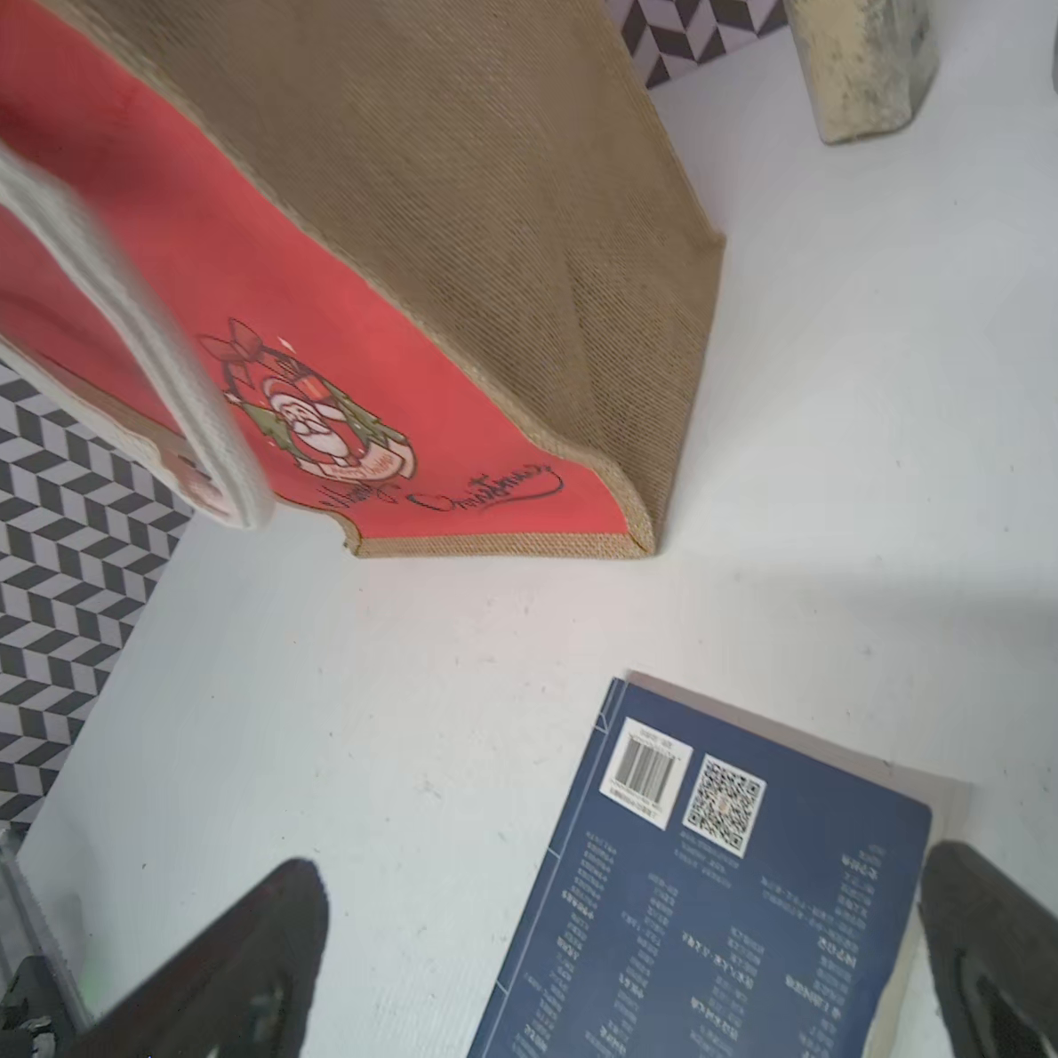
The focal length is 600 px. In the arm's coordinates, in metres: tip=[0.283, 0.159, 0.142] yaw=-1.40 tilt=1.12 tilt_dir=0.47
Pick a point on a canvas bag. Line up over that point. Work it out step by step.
Canvas bag: at (330, 237)
Spot straight below the gripper: (779, 918)
Offset right in the image ≈ -0.043 m
Offset up in the image ≈ 0.132 m
Image right, in the arm's axes = (cos(yaw), sin(yaw)) = (cos(-1.40), sin(-1.40)) = (0.170, -0.985)
Image up, in the arm's axes = (-sin(yaw), cos(yaw)) = (0.985, 0.170)
Move = offset right × image right + offset up × image up = -0.043 × (0.170, -0.985) + 0.132 × (0.985, 0.170) = (0.123, 0.065) m
New position = tip + move = (0.283, 0.159) + (0.123, 0.065) = (0.406, 0.224) m
Distance to move = √(0.123² + 0.065²) = 0.139 m
Lined up before moving (within 0.02 m)? 0.139 ≥ 0.02, so no
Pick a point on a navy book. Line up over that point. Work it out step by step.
Navy book: at (715, 930)
Spot straight below the gripper: (779, 918)
Offset right in the image ≈ -0.022 m
Offset up in the image ≈ -0.003 m
Image right, in the arm's axes = (cos(yaw), sin(yaw)) = (cos(-1.40), sin(-1.40)) = (0.170, -0.985)
Image up, in the arm's axes = (-sin(yaw), cos(yaw)) = (0.985, 0.170)
Move = offset right × image right + offset up × image up = -0.022 × (0.170, -0.985) + (-0.003) × (0.985, 0.170) = (-0.007, 0.021) m
New position = tip + move = (0.283, 0.159) + (-0.007, 0.021) = (0.276, 0.180) m
Distance to move = √((-0.007)² + 0.021²) = 0.022 m
Lined up before moving (within 0.02 m)? 0.022 ≥ 0.02, so no
